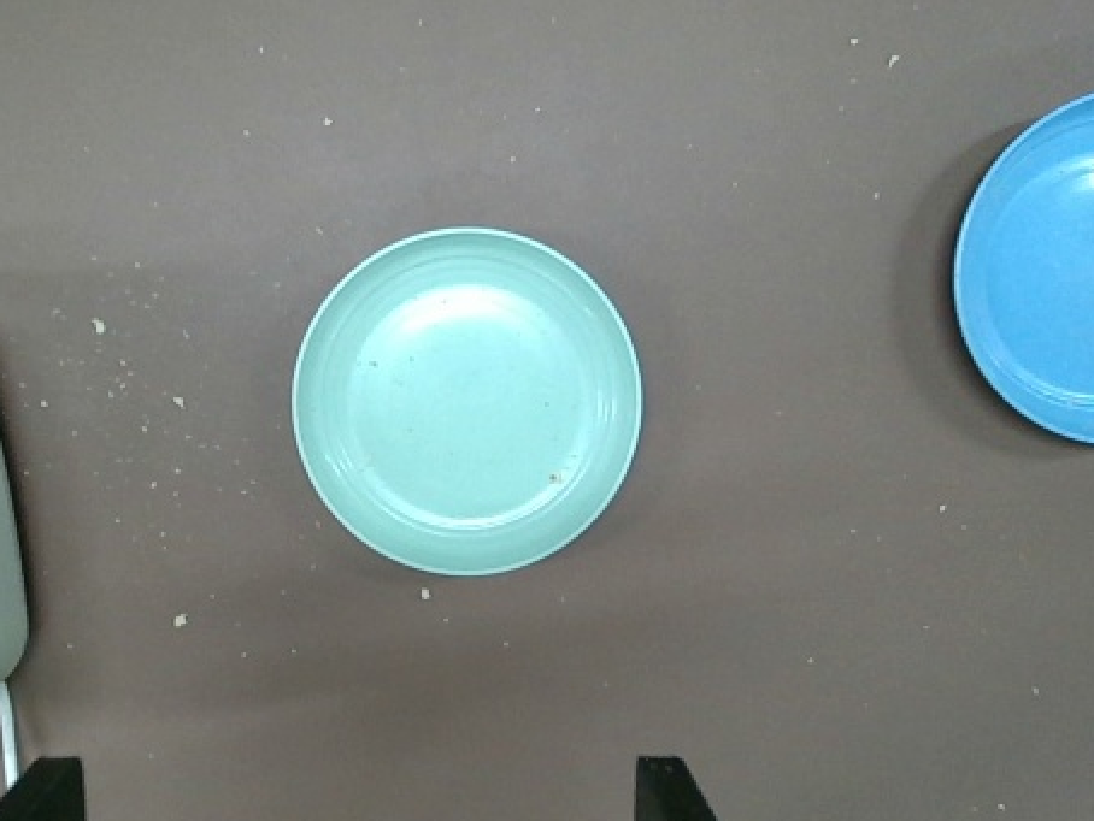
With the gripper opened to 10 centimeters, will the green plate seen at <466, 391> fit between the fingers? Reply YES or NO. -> NO
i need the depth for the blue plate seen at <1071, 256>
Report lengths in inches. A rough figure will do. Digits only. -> 21
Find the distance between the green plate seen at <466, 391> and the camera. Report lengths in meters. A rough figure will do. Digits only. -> 0.54
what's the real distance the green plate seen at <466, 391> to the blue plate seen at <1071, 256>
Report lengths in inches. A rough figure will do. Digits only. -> 14
